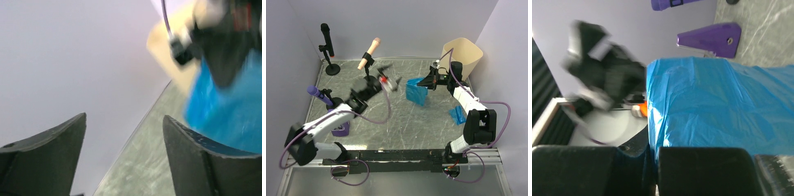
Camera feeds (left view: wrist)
How far do I shift left or right to line up with the hanging bag near (229, 114)? Report lengths in cm. -> Right 11.6 cm.
What distance separates the hanging bag near (229, 114) from the camera? Report lengths in cm. -> ~17.7 cm.
